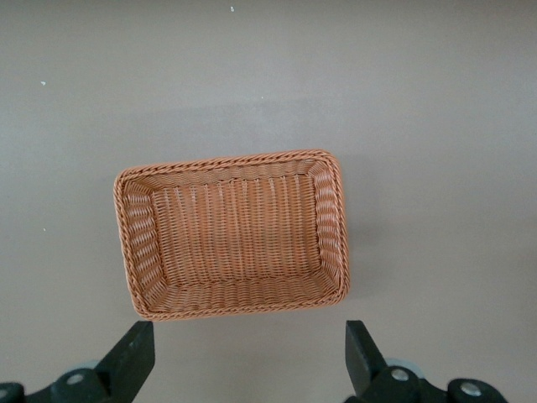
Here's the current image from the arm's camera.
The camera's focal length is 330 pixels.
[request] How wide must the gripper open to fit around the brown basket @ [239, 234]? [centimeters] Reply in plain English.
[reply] The width across the brown basket @ [239, 234] works out to 24 cm.
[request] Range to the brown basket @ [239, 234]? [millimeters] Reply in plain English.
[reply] The brown basket @ [239, 234] sits 553 mm from the camera.
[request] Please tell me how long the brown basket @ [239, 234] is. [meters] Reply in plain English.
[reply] The overall length of the brown basket @ [239, 234] works out to 0.34 m.
